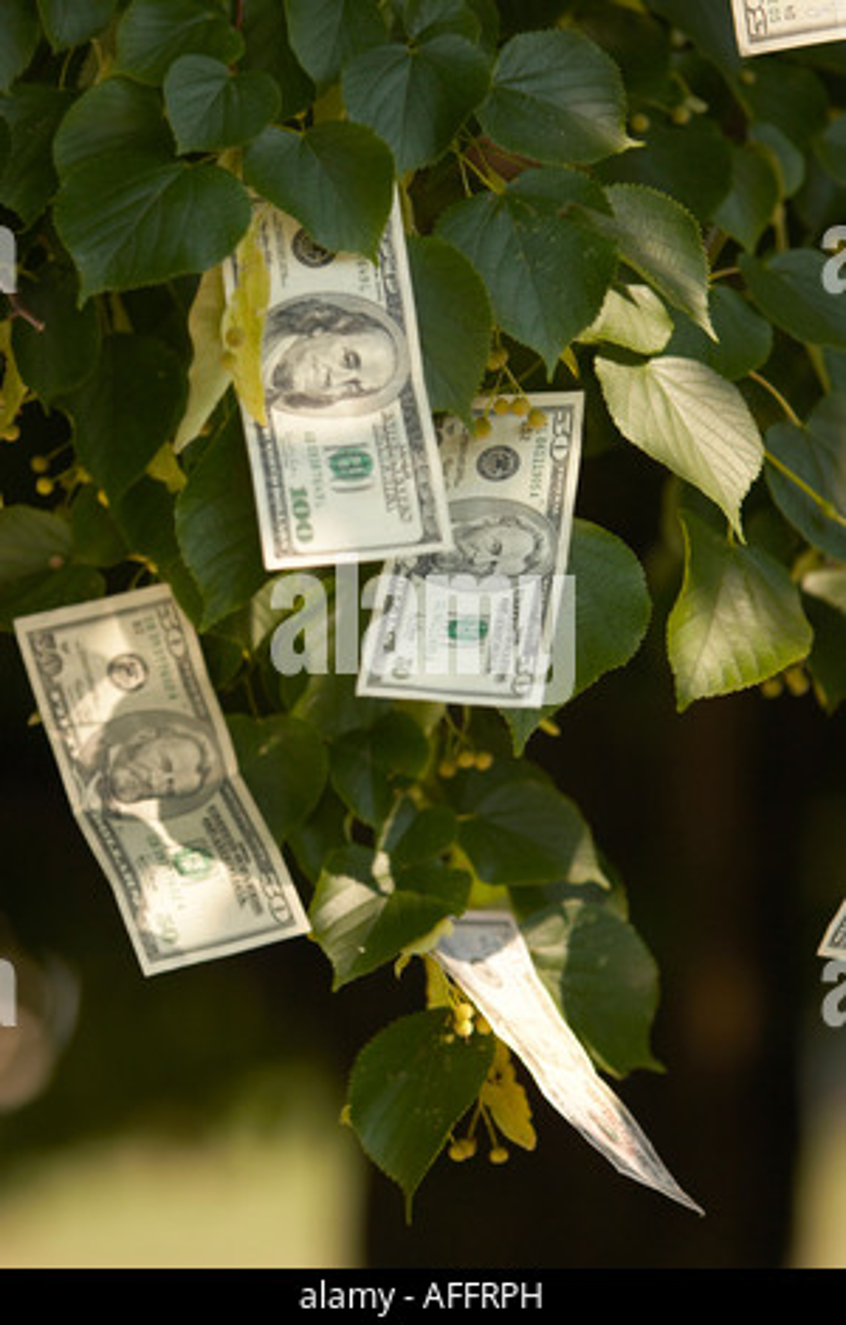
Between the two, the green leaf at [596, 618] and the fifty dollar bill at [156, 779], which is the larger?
the fifty dollar bill

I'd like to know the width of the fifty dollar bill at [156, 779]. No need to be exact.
7 cm

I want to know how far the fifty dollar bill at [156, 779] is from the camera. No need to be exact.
97 cm

